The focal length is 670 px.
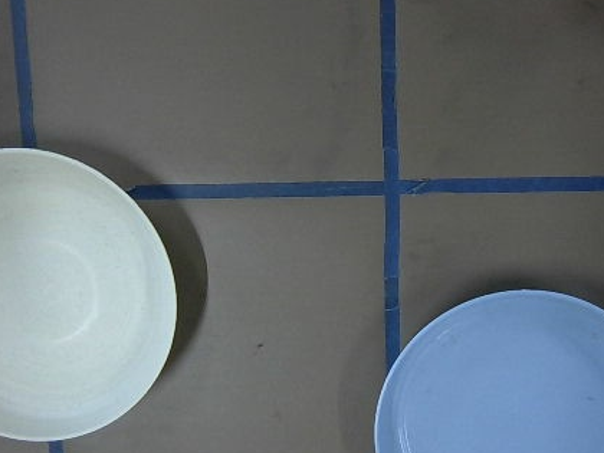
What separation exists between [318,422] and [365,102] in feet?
0.749

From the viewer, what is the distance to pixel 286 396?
48.1 cm

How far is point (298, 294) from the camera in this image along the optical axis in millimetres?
470

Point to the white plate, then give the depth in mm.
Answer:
[30,294], 487 mm

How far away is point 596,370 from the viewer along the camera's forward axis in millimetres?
449

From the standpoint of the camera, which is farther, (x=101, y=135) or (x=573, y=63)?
(x=101, y=135)

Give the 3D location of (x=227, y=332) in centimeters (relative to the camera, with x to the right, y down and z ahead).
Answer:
(-5.2, 7.6, 48.0)

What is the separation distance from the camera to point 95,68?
1.532 ft

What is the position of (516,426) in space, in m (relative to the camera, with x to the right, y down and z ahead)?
(0.152, 0.142, 0.460)

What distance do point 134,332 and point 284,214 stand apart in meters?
0.134

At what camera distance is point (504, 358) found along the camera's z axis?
0.455 metres

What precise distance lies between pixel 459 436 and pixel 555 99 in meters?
0.243

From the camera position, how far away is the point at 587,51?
427 mm

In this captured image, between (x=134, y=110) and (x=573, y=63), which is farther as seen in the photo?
(x=134, y=110)

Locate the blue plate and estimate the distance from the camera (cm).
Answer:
(525, 426), 46.0 cm

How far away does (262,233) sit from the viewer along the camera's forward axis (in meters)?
0.468

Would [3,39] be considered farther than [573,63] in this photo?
Yes

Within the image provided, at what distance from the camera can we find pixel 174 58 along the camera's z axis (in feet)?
1.508

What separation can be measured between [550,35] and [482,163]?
0.093 metres
